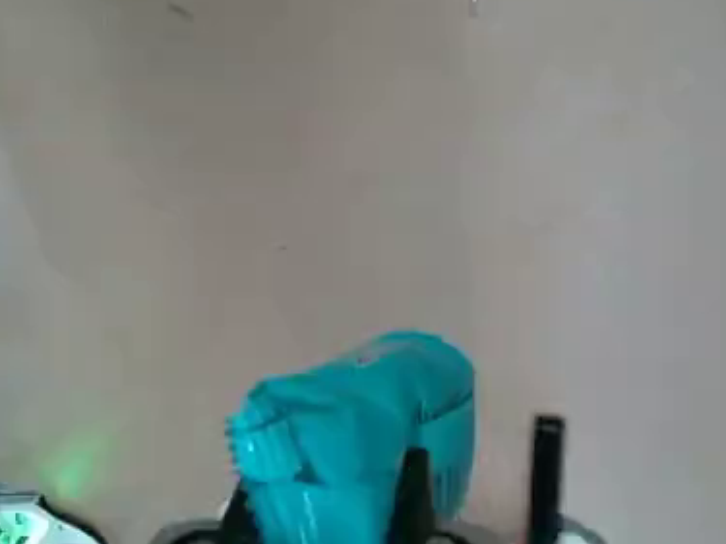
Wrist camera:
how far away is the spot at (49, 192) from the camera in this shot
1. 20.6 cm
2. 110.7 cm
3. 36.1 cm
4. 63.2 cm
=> 4
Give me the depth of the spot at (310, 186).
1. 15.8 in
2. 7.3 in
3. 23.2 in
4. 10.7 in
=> 3
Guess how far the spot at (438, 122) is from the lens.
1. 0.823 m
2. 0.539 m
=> 2
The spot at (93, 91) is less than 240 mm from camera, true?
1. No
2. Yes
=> 1
